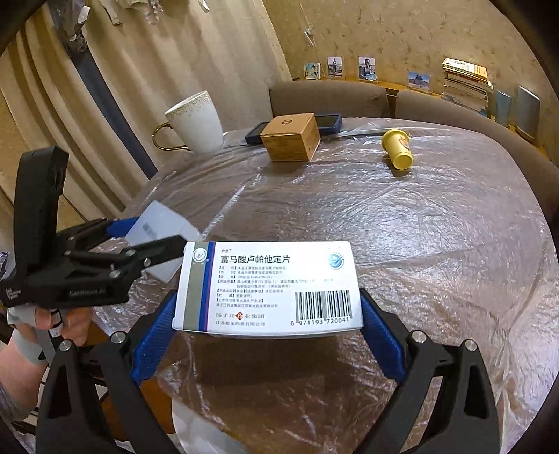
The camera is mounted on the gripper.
Need depth of the spot at column 268, row 223 from the camera. Give it in mm.

203

the camera and the spot at column 254, row 158 more than 400mm apart? Reply YES or NO.

NO

Quick one: depth of the spot at column 356, row 72, in mm?

927

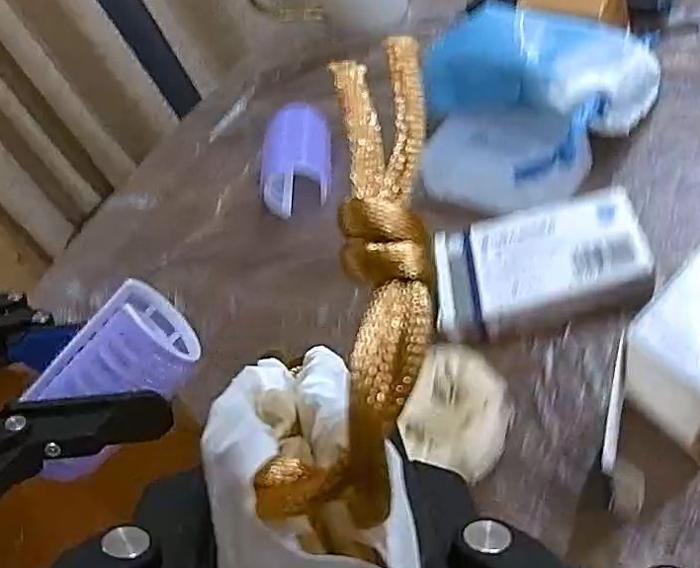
Need depth of the spot at column 275, row 273 from the camera. Give it in mm.

305

the camera and the spot at column 61, row 176 more than 2000mm apart? Reply YES or NO.

NO

Quick one: depth of the spot at column 211, row 282, in mm?

316

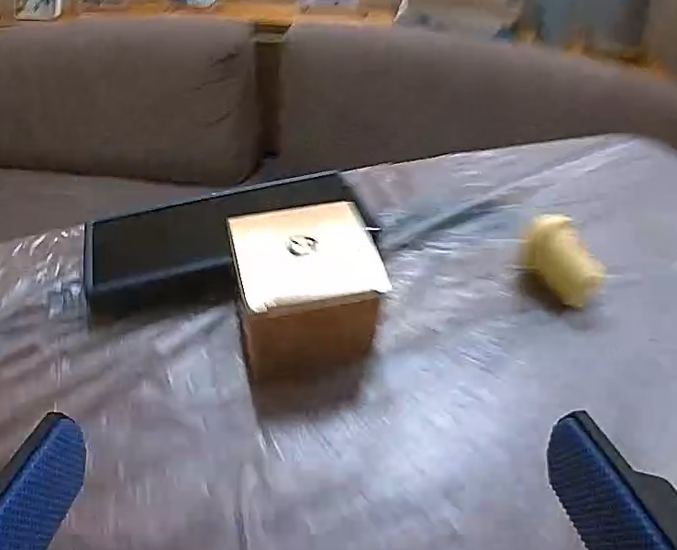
Need depth of the spot at column 56, row 363 from the camera. Give it in mm.

198

the camera and the spot at column 69, row 234 more than 500mm apart? Reply YES or NO.

NO

Quick one: depth of the spot at column 183, row 334, in mm?

216

